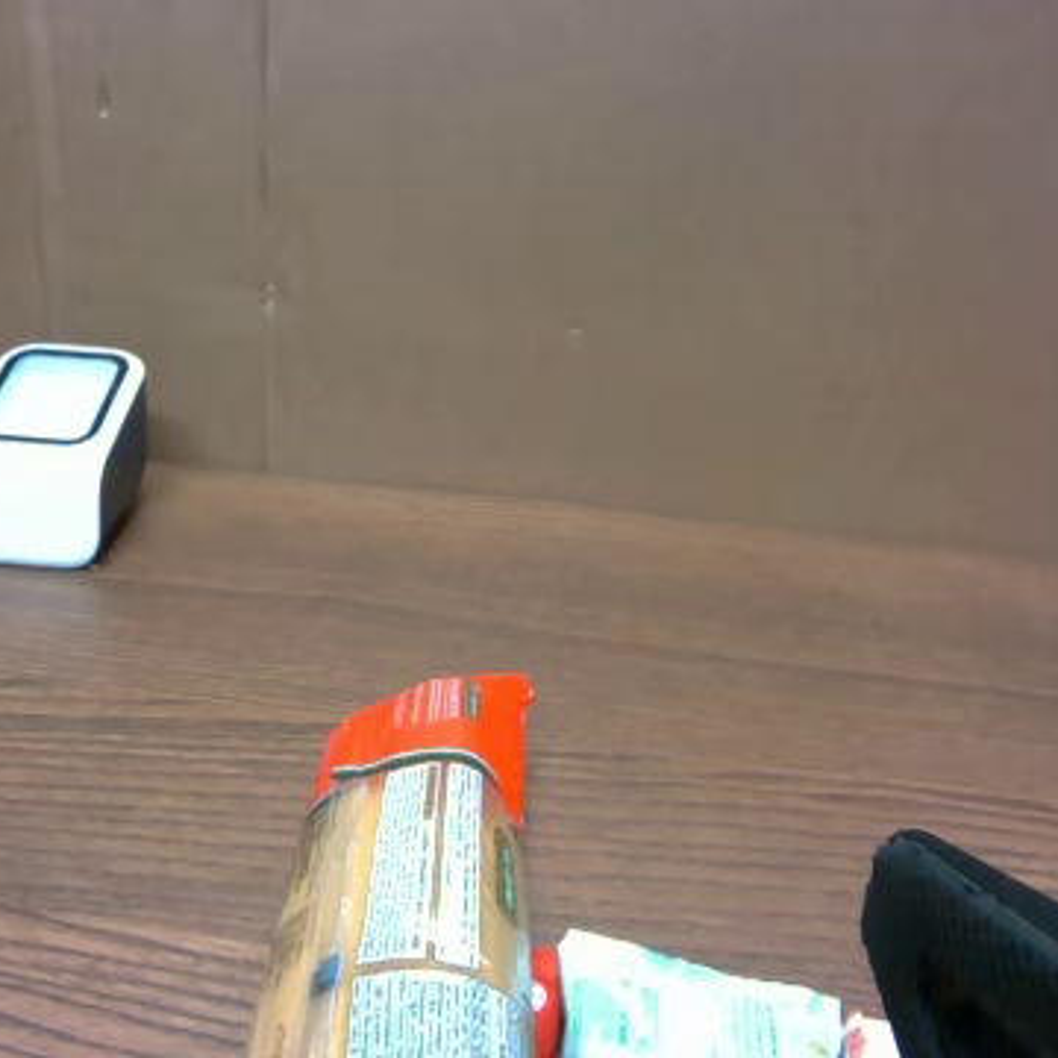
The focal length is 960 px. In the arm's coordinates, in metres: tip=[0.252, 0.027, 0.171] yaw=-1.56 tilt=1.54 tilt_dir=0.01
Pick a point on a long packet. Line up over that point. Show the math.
Long packet: at (421, 865)
Where the gripper would land: below the image
Offset right in the image ~ 0.008 m
Offset up in the image ~ 0.112 m
Image right, in the arm's axes = (cos(yaw), sin(yaw)) = (cos(-1.56), sin(-1.56)) = (0.011, -1.000)
Image up, in the arm's axes = (-sin(yaw), cos(yaw)) = (1.000, 0.011)
Move = offset right * image right + offset up * image up = 0.008 * (0.011, -1.000) + 0.112 * (1.000, 0.011) = (0.112, -0.007) m
New position = tip + move = (0.252, 0.027) + (0.112, -0.007) = (0.364, 0.020) m
Length of the move = sqrt(0.112**2 + (-0.007)**2) = 0.112 m
Already lined up (within 0.02 m)? 0.112 >= 0.02, so no
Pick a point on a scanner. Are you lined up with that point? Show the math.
Scanner: at (36, 456)
Where the gripper would land: below the image
Offset right in the image ~ -0.191 m
Offset up in the image ~ 0.385 m
Image right, in the arm's axes = (cos(yaw), sin(yaw)) = (cos(-1.56), sin(-1.56)) = (0.011, -1.000)
Image up, in the arm's axes = (-sin(yaw), cos(yaw)) = (1.000, 0.011)
Move = offset right * image right + offset up * image up = -0.191 * (0.011, -1.000) + 0.385 * (1.000, 0.011) = (0.383, 0.195) m
New position = tip + move = (0.252, 0.027) + (0.383, 0.195) = (0.635, 0.222) m
Length of the move = sqrt(0.383**2 + 0.195**2) = 0.430 m
Lined up (within 0.02 m)? 0.430 >= 0.02, so no
